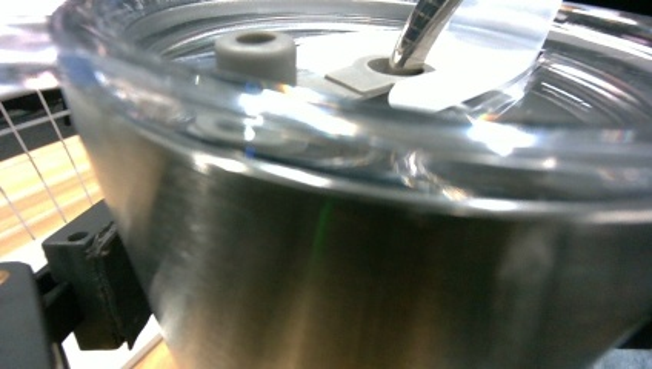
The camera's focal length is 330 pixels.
Which lies at a shorter distance from the camera: point (28, 234) or point (11, 169)?
1: point (28, 234)
2: point (11, 169)
-> 1: point (28, 234)
What's the distance from my viewpoint to point (33, 200)?
1: 18.8 centimeters
2: 33.9 centimeters
3: 60.9 centimeters
-> 2: 33.9 centimeters
Is distance camera to point (17, 168) smaller than 20 centimeters?
1: No
2: Yes
-> 1: No
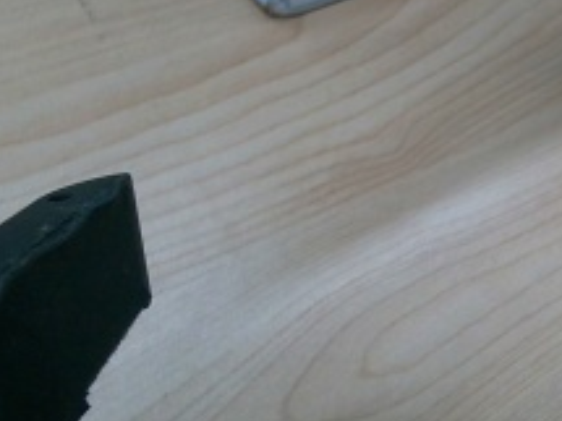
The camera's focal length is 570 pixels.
Which lies at a shorter distance from the camera: point (409, 103) or point (124, 406)?
1: point (409, 103)
2: point (124, 406)
-> 2: point (124, 406)
What's the distance from my viewpoint to point (231, 61)?
1: 5.9 centimeters
2: 20.7 centimeters
3: 38.9 centimeters
4: 11.1 centimeters
-> 2: 20.7 centimeters
Is distance camera to point (92, 22) smaller than 10 centimeters?
1: Yes
2: No
-> 2: No
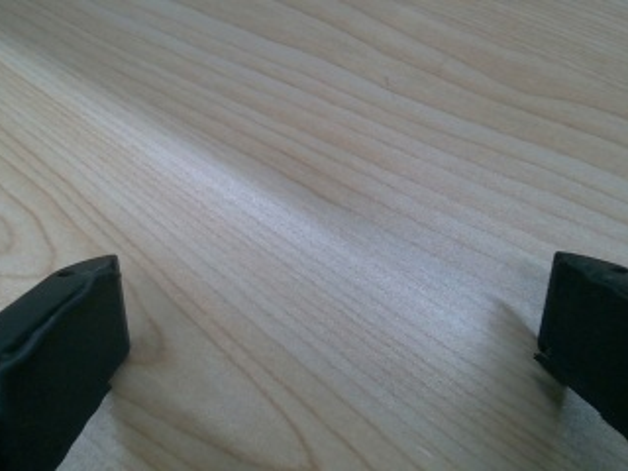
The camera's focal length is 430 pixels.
Which lies at a shorter distance from the camera: point (418, 112) or point (369, 316)?
1: point (369, 316)
2: point (418, 112)
-> 1: point (369, 316)
What's the distance from my viewpoint to point (334, 383)?
1: 4.5 centimeters
2: 9.5 centimeters
3: 20.1 centimeters
4: 2.1 centimeters
-> 2: 9.5 centimeters
Is distance camera to point (69, 438) smaller than 4 centimeters?
1: No
2: Yes
-> 1: No
